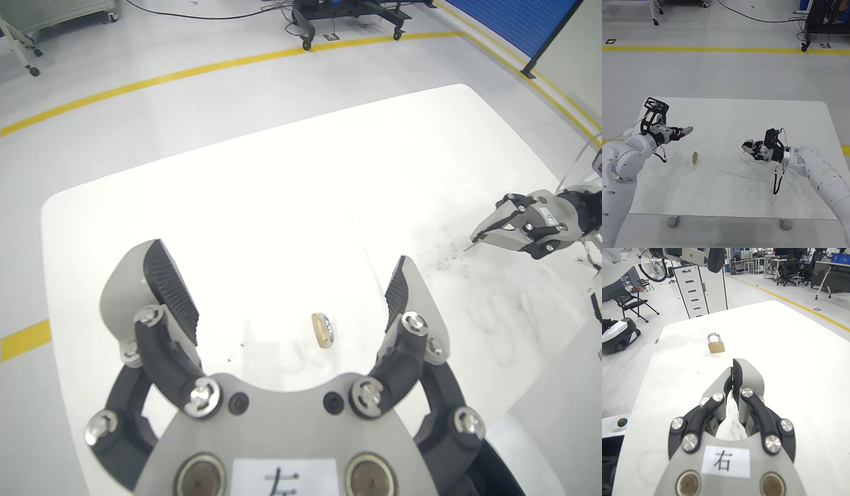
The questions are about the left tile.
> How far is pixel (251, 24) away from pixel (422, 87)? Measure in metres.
approx. 1.637 m
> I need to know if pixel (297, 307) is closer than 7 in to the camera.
no
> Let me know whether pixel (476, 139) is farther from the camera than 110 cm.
no
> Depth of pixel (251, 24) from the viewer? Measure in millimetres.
approx. 1955 mm
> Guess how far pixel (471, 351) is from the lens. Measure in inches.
approx. 12.4 in
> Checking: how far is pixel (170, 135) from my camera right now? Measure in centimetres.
approx. 136.0 cm
